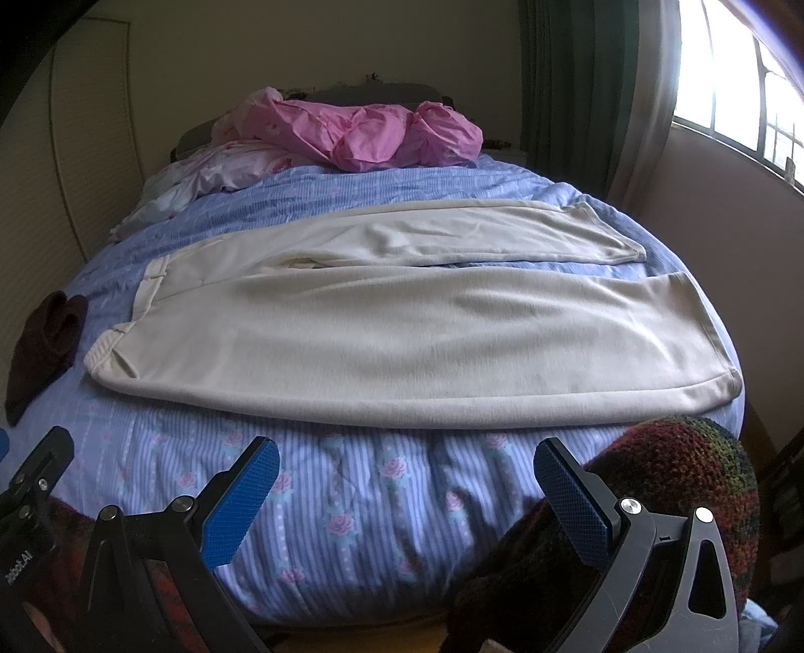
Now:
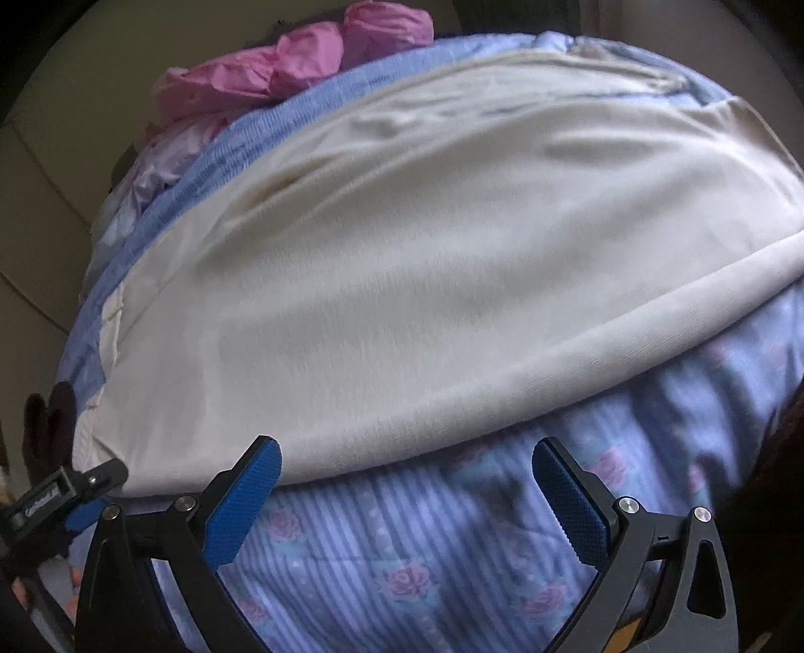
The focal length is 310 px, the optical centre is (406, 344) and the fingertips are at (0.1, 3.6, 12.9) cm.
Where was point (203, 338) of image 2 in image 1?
[226, 332]
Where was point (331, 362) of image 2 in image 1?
[290, 372]
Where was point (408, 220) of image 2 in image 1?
[357, 317]
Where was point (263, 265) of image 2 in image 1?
[275, 308]
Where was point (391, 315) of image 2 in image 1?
[326, 362]
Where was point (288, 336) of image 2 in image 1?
[274, 352]
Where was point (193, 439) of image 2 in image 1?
[201, 379]
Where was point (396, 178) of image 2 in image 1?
[361, 291]
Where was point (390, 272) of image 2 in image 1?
[335, 342]
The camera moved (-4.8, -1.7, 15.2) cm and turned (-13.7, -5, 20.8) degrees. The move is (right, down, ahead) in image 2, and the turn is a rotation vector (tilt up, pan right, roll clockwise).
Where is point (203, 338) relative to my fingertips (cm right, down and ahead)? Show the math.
Match in image 1: (226, 332)
Lens distortion: large, but it mostly cancels out here
Without the rotation = (226, 332) rotated by (13.7, 5, -20.8) degrees = (252, 319)
Parallax in x = 252 − 203 = 49 px
Pixels from centre = 252 − 406 = -154 px
Depth = (focal length × move right − pixels from centre × move ahead) ÷ parallax = (310 × (-4.8) − (-154) × 15.2) ÷ 49 = (-1488 − (-2340.8)) ÷ 49 = 852.8 ÷ 49 = 17.4 cm
Right of the camera ≈ -13.6 cm
Down from the camera ≈ -0.4 cm
From the fingertips = (right, down, depth) − fingertips = (-13.6, -0.4, 17.4) − (0.1, 3.6, 12.9) = (-13.7, -4.0, 4.5) cm
Between the fingers? no
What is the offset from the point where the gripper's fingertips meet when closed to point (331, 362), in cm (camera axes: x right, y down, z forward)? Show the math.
Match in image 1: (290, 372)
Lens distortion: too large to triangulate
Depth ≈ 15.0 cm
Right of the camera = (x − centre x) × depth ÷ focal length = (331 − 406) × 15.0 ÷ 310 = -3.6 cm
Down from the camera = (y − centre y) × depth ÷ focal length = (362 − 344) × 15.0 ÷ 310 = 0.9 cm
From the fingertips = (right, down, depth) − fingertips = (-3.6, 0.9, 15.0) − (0.1, 3.6, 12.9) = (-3.7, -2.7, 2.1) cm
Between the fingers? no
